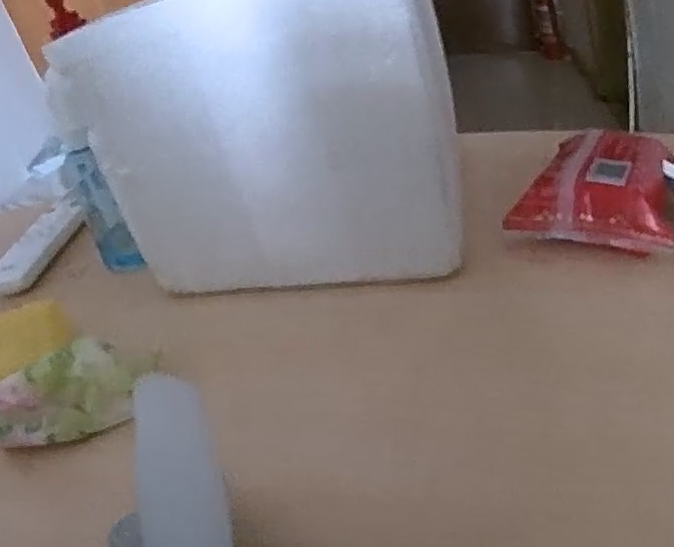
farther from viewpoint the spot at (586, 178) vs the strip at (179, 481) = the spot at (586, 178)
camera-to-spot at (301, 4) distance = 23.6 cm
the spot at (599, 451) vs the spot at (4, 427) farther = the spot at (4, 427)
Euclidean distance the spot at (301, 4) to the strip at (179, 481) = 19.4 cm
the spot at (27, 21) depth from viewpoint = 158.2 cm
the spot at (608, 3) observed depth = 238.2 cm
the spot at (671, 522) camera range = 16.9 cm
distance between the spot at (599, 451) and the spot at (4, 427) = 24.6 cm
